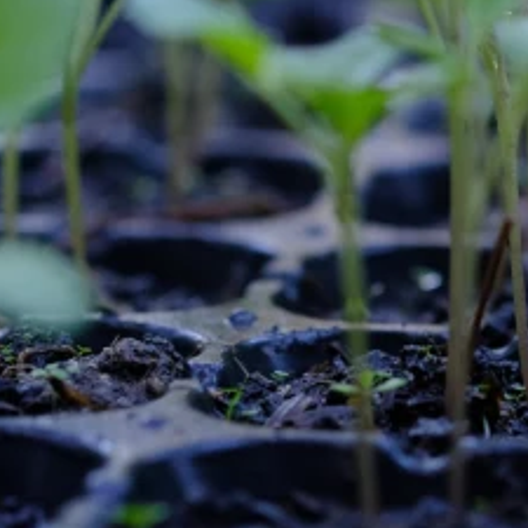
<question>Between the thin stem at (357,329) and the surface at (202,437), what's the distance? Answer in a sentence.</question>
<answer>The thin stem at (357,329) and the surface at (202,437) are 2.2 centimeters apart.</answer>
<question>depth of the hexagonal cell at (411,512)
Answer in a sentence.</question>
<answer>The hexagonal cell at (411,512) is at a depth of 18.8 centimeters.</answer>
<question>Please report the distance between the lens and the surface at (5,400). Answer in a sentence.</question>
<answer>The estimated depth of the surface at (5,400) from the camera is 20.5 centimeters.</answer>
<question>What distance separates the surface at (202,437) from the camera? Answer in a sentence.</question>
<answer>Measured from the camera, the surface at (202,437) is 19.5 centimeters away.</answer>
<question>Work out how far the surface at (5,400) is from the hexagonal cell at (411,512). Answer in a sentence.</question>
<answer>The hexagonal cell at (411,512) lies at a distance from the surface at (5,400) of about 3.9 centimeters.</answer>
